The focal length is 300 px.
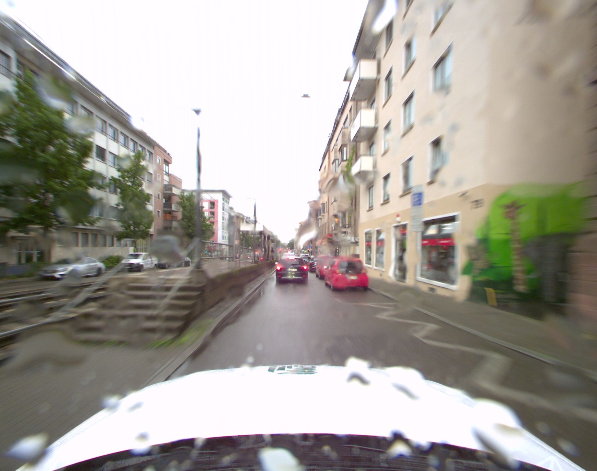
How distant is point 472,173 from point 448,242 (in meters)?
2.48

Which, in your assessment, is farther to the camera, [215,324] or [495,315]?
[495,315]

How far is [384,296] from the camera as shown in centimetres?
1119

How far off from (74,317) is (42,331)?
0.88m

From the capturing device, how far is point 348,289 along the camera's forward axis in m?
13.4

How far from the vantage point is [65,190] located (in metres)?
18.4

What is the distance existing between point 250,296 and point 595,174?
31.3ft

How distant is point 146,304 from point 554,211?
11.1 metres

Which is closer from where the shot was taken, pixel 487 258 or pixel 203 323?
pixel 203 323

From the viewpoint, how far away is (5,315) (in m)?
7.19

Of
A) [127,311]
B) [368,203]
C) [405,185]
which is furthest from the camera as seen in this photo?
[368,203]

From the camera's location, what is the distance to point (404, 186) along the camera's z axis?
15420mm

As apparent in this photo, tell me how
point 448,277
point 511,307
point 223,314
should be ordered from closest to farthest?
point 223,314
point 511,307
point 448,277

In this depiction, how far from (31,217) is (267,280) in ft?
47.9

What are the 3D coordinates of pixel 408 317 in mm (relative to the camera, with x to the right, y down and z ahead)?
(2769, 2045, 7463)

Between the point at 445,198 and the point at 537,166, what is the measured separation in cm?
269

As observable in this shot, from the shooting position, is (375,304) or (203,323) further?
(375,304)

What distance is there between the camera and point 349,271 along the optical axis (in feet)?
42.2

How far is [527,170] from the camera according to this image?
29.3ft

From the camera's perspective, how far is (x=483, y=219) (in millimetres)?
8848

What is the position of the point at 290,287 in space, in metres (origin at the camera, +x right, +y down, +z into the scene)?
(-0.44, 2.62, 14.93)

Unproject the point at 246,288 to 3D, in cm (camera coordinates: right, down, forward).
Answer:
(-218, 222, 1220)

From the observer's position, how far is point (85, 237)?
99.1 feet
